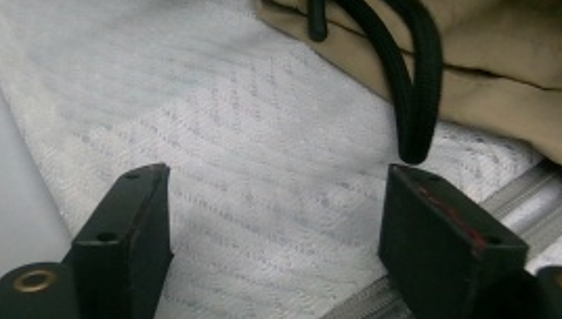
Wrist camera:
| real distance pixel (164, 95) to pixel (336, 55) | 5.4 cm |
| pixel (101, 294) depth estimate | 6.4 cm |
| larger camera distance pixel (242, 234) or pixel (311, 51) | Pixel (311, 51) |
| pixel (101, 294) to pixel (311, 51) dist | 10.4 cm |
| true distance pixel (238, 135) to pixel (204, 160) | 1.2 cm |
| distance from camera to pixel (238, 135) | 12.5 cm |
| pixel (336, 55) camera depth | 14.3 cm |
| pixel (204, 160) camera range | 11.9 cm |
